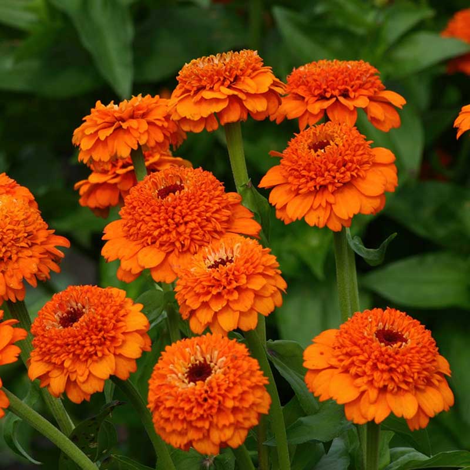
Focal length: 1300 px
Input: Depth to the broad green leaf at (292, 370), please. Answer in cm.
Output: Relative to the camera, the broad green leaf at (292, 370) sits at a depth of 70.8 cm.
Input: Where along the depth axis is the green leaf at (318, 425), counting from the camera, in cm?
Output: Relative to the camera, the green leaf at (318, 425) sits at a depth of 65.9 cm.
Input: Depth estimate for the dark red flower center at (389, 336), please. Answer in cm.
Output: The z-distance from the camera to the dark red flower center at (389, 336) is 62.6 cm.
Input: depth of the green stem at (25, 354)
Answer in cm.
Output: Looking through the camera, the green stem at (25, 354) is about 70.1 cm away.
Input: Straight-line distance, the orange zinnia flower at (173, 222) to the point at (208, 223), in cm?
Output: From the orange zinnia flower at (173, 222) to the point at (208, 223) it is 1.9 cm.
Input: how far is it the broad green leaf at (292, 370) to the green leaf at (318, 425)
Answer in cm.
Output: The segment joining the broad green leaf at (292, 370) and the green leaf at (318, 425) has a length of 5.5 cm.
